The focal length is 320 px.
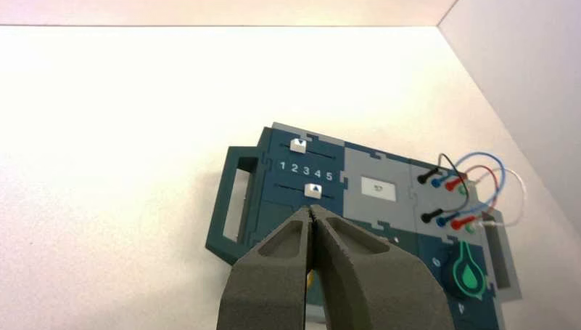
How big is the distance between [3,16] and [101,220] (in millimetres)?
328

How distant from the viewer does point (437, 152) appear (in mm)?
579

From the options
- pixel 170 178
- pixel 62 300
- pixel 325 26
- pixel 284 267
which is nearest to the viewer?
pixel 284 267

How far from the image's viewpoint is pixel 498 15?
0.655 metres

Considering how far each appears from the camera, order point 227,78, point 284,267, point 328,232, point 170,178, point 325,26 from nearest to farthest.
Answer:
1. point 284,267
2. point 328,232
3. point 170,178
4. point 227,78
5. point 325,26

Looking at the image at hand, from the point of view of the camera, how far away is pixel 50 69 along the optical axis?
43.3cm

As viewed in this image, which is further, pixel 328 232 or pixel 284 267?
pixel 328 232

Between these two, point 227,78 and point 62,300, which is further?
point 227,78

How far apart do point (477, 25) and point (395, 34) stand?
181 millimetres

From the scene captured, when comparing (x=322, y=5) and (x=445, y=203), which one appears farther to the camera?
(x=322, y=5)

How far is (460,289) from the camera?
35.1 cm

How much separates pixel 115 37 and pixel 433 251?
55.4 cm

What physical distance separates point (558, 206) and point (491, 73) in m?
0.304

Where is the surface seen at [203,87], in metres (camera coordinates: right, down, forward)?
(-0.136, -0.122, 0.493)

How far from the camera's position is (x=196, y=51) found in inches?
20.48

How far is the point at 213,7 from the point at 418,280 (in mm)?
563

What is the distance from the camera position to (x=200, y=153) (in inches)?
17.38

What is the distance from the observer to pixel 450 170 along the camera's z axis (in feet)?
1.501

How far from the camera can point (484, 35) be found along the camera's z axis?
68.6 centimetres

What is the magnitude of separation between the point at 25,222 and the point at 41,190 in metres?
0.040

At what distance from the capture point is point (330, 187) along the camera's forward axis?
38.8cm

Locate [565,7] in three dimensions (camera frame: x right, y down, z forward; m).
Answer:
(0.487, -0.279, 0.555)

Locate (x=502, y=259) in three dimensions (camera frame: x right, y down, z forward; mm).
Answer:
(280, 125, 413)
